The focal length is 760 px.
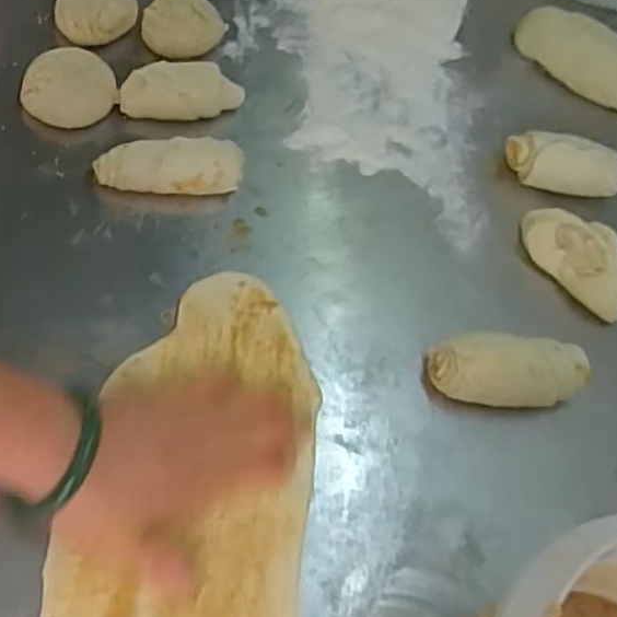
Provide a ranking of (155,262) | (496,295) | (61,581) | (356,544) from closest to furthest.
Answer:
(61,581), (356,544), (155,262), (496,295)

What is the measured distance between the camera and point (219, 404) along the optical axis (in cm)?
49.3

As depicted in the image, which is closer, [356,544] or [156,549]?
[156,549]

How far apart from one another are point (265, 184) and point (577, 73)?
30.8cm

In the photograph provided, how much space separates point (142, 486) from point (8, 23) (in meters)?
1.407

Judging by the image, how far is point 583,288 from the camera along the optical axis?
59.6cm

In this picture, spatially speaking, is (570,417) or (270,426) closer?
(270,426)

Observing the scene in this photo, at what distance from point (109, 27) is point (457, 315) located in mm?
362

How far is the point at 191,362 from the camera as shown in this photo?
1.656 ft

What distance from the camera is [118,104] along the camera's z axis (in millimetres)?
577

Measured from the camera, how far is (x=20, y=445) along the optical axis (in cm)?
39.0

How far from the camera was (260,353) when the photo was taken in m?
0.521

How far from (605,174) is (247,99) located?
28.4 cm

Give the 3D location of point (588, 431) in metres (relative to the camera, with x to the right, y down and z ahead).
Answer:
(0.175, 0.073, 0.563)

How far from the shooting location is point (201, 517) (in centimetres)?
46.1

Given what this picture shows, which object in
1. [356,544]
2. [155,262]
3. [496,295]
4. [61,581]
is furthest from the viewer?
[496,295]

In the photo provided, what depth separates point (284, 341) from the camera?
0.528 meters

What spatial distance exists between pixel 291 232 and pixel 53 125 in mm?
207

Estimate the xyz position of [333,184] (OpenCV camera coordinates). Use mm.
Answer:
(18, -99, 604)

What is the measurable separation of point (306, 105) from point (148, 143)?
156 millimetres

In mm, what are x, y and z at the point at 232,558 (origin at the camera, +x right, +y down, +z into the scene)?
(-47, 137, 460)

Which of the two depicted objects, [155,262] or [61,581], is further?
[155,262]

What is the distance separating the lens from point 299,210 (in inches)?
23.03
